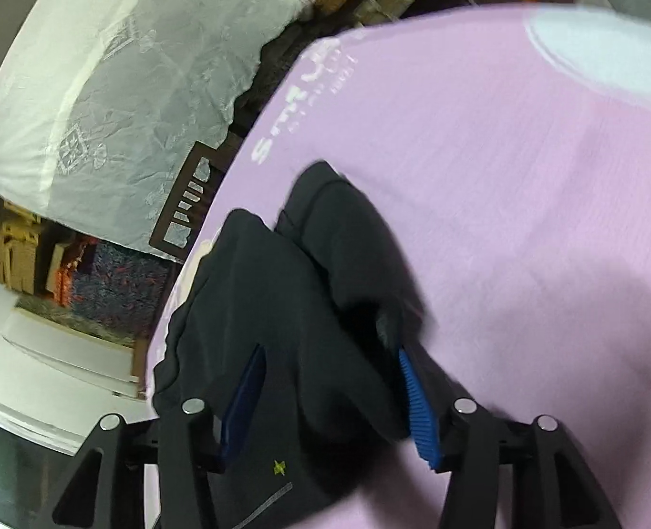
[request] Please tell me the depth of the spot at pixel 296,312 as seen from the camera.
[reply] 14 centimetres
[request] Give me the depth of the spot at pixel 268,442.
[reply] 12 centimetres
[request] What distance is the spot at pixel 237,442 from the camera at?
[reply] 7 centimetres
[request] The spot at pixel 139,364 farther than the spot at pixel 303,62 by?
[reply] 84 centimetres
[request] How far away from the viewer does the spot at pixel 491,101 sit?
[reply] 12 centimetres
